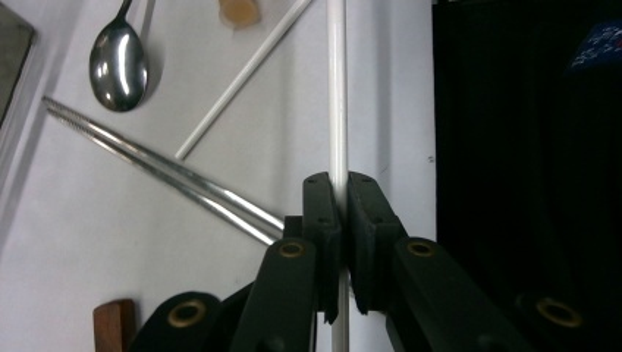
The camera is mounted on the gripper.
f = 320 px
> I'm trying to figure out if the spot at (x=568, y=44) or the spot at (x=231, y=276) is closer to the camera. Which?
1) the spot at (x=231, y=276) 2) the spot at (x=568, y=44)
1
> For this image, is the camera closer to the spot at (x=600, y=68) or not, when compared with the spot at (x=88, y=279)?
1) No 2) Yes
1
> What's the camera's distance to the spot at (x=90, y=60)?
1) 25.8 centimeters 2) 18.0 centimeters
2
